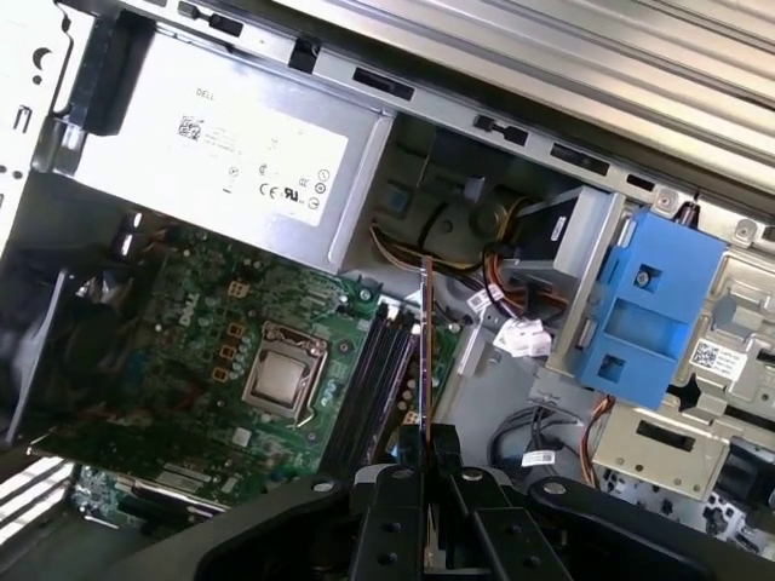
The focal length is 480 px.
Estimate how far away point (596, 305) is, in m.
0.221
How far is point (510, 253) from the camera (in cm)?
30.2
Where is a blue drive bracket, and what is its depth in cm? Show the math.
Location: (655, 281)
Edges: (609, 393), (677, 224)
Size in pixels = sqrt((677 - 609)**2 + (393 - 224)**2) = 182 px
Real size ~ 8.1 cm
Distance from the camera = focal length * real size / size in pixels = 480 * 8.1 / 182 = 21.4 cm
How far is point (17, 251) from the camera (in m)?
0.218
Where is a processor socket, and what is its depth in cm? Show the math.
Location: (283, 378)
Edges: (275, 414), (299, 331)
Size in pixels = sqrt((299 - 275)**2 + (414 - 331)**2) = 86 px
Real size ~ 6.7 cm
Distance from the camera = focal length * real size / size in pixels = 480 * 6.7 / 86 = 37.4 cm
